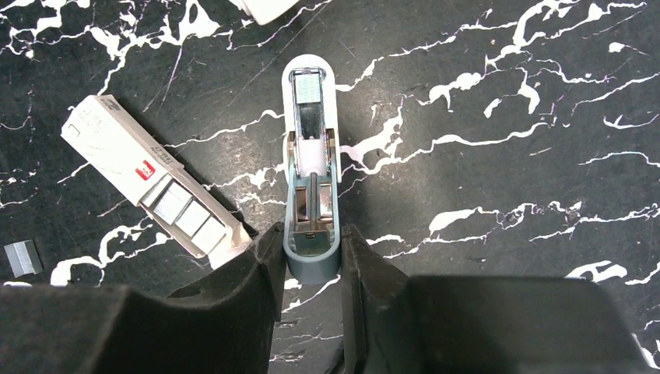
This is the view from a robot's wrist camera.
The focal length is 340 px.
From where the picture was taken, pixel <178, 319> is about 4.5 cm away.
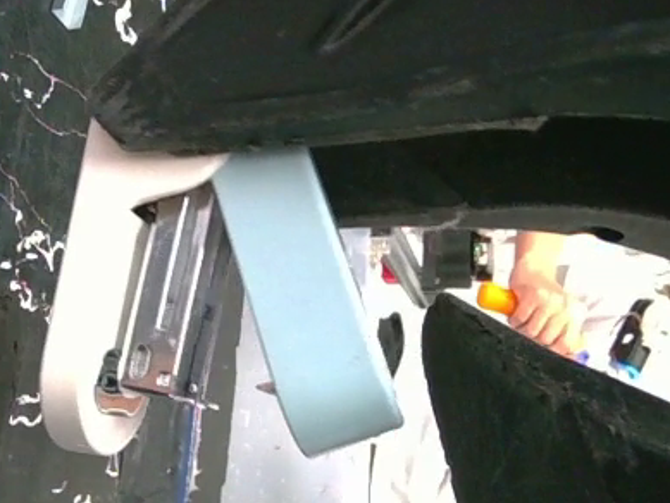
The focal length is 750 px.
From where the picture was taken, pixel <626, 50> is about 9.0 cm away.
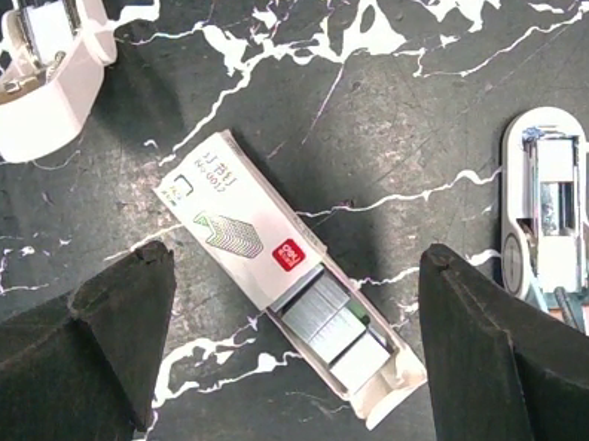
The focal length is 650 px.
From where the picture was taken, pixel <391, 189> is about 22.7 cm away.
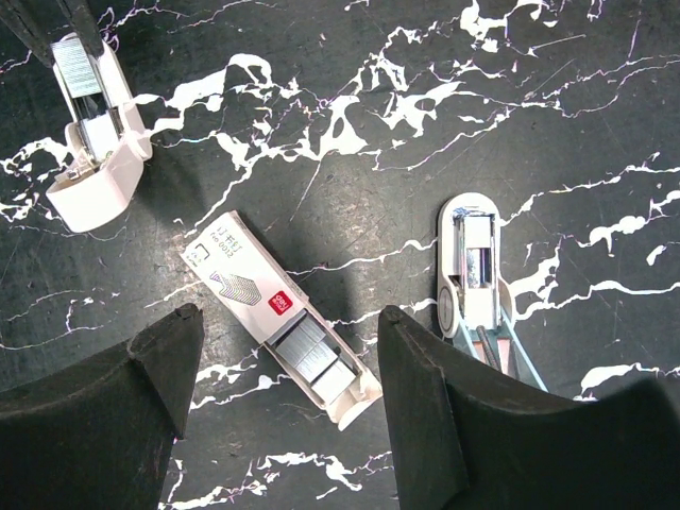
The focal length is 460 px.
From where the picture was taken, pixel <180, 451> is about 22.0 cm away.
